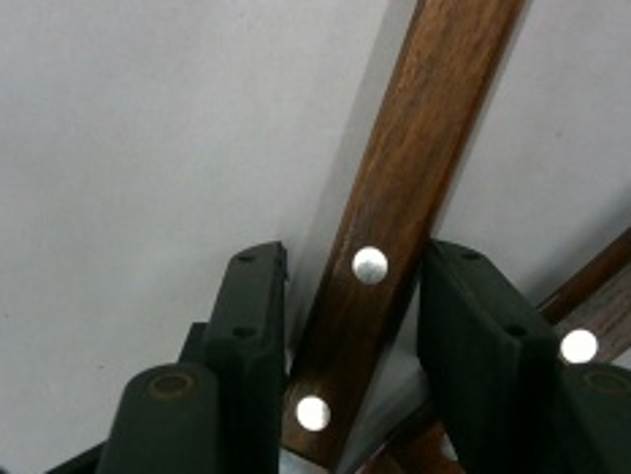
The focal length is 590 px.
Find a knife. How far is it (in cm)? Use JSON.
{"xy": [410, 155], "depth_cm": 8.6}
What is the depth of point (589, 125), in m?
0.103
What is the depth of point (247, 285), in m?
0.084
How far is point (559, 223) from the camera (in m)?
0.106
